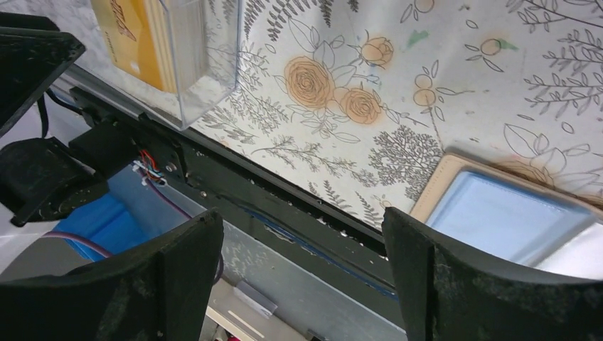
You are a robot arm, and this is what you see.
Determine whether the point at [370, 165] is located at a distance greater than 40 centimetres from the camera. No.
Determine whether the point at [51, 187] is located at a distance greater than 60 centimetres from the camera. No.
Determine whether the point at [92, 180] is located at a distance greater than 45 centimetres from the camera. No.
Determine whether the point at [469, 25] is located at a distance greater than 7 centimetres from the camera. Yes.
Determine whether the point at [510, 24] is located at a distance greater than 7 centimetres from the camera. Yes.
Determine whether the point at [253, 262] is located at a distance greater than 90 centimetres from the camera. No.
